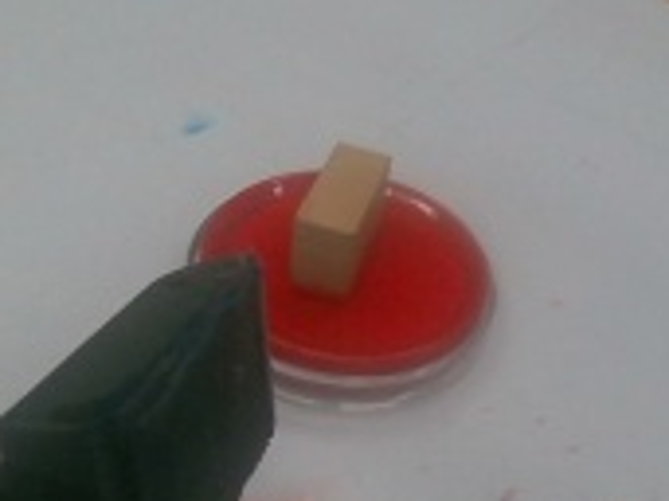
Question: What's the range from the camera to the point at (373, 455)? No need to be exact.
Answer: 0.20 m.

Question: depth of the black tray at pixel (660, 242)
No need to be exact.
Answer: Not in this picture.

Question: Estimate the camera's range to the point at (518, 142). No need to be exact.
Answer: 0.31 m.

Question: Where in the image can you see the round red dish?
Answer: (424, 295)

